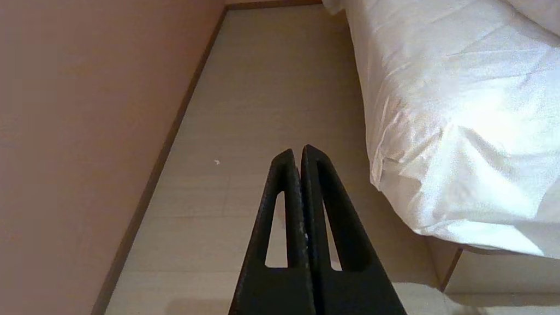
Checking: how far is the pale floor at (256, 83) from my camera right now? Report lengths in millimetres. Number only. 1770
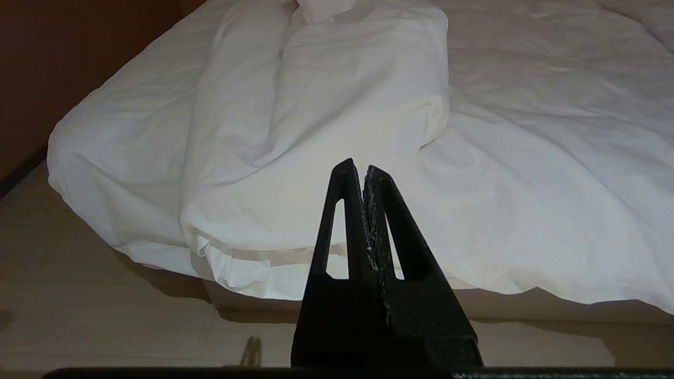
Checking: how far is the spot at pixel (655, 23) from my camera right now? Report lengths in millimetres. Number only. 799
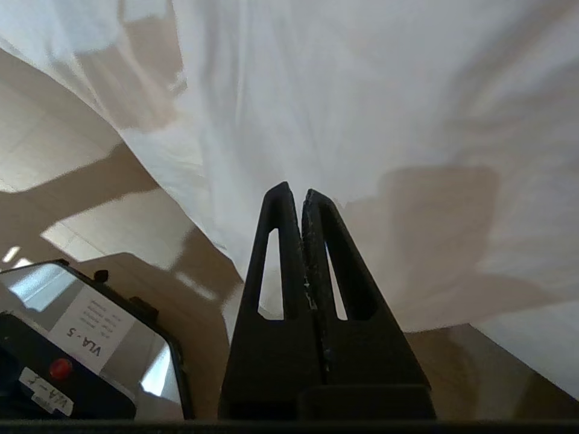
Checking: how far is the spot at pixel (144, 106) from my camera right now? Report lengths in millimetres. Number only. 433
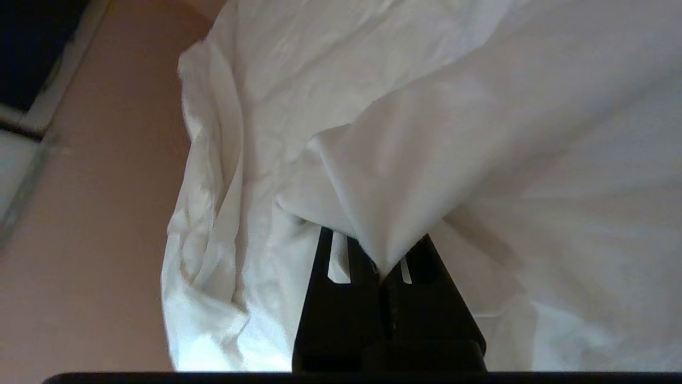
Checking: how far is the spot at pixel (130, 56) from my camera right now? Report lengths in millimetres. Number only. 2149
